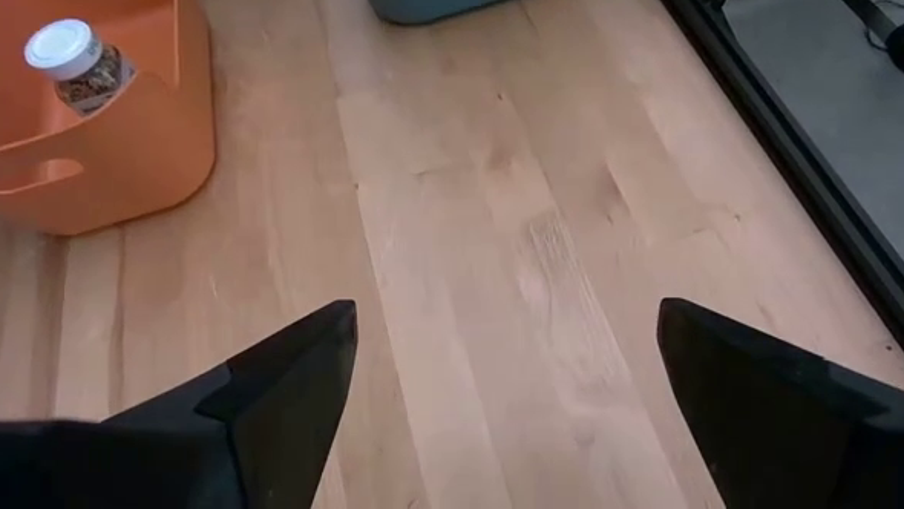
Q: Is the orange bin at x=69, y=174 beyond where the jaws end up after a 0.52 m advance along their pointing direction? True or false?
A: false
Q: Figure out whether the orange bin lies left or right of the hand.
A: left
Q: Gripper-to-white lid alignment offset, please.
A: 0.273 m left, 0.056 m up
Q: How far ahead of your fingertips is the white lid, counting only the way the gripper faces?
A: 0.253 m
